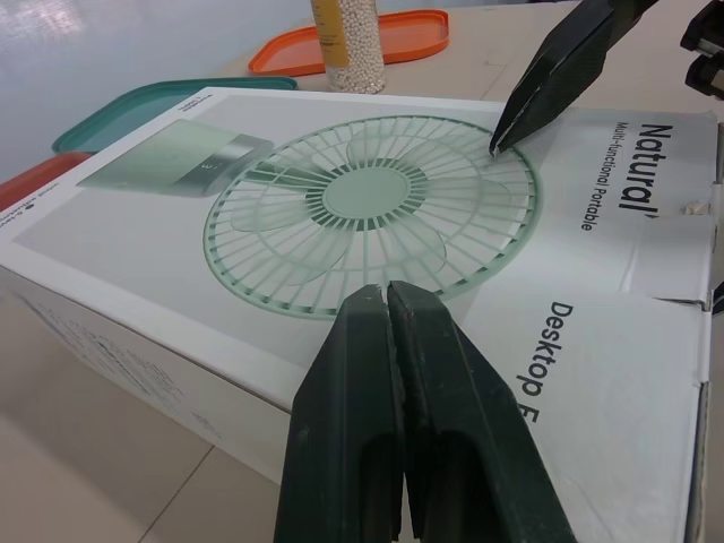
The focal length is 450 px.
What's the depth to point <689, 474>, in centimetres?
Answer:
7.4 cm
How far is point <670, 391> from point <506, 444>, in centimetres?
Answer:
4.7 cm
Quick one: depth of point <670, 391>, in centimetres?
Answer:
8.5 cm
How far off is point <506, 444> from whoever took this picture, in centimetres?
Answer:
6.0 cm
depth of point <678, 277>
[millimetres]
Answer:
101 mm
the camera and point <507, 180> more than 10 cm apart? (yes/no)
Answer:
yes
